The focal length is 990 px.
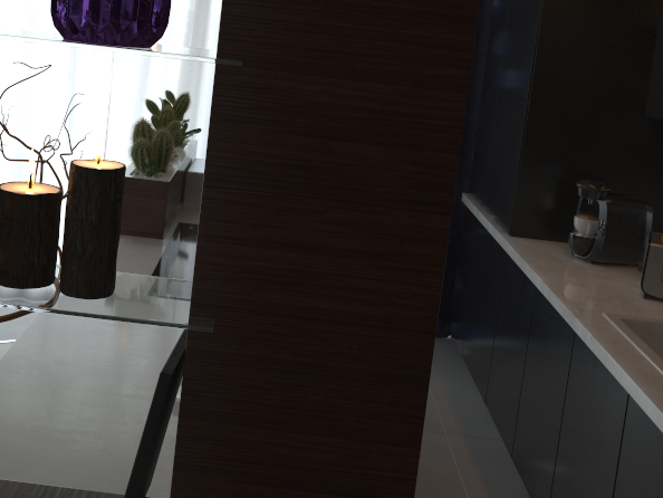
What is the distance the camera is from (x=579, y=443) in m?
3.11

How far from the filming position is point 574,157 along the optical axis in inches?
162

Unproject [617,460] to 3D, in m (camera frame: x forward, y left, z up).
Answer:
(2.80, -0.75, -0.55)

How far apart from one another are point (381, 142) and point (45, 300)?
0.41m

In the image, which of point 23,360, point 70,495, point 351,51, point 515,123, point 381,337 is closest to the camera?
point 351,51

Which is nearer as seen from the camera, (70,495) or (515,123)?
(70,495)

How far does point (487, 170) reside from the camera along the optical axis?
468cm

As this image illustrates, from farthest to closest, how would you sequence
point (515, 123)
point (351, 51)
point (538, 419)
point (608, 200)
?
point (515, 123)
point (608, 200)
point (538, 419)
point (351, 51)

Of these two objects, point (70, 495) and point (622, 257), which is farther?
point (622, 257)

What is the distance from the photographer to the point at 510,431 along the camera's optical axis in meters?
3.91

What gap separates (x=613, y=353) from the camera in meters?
2.84

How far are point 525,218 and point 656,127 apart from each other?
0.64 meters

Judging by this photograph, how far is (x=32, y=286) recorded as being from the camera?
113 cm

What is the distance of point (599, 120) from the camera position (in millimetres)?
4074

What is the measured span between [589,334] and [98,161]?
2163 mm

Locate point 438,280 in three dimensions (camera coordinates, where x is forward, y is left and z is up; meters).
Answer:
(1.12, -0.12, -0.03)

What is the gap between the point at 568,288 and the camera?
3.47m

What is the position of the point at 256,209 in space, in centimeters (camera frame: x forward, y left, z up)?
(109, 8, 4)

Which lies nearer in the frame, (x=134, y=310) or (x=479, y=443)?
(x=134, y=310)

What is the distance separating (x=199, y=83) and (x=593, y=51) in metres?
2.02

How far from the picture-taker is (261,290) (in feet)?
3.64

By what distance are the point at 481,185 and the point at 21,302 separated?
12.7 feet

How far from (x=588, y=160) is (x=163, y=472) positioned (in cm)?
277
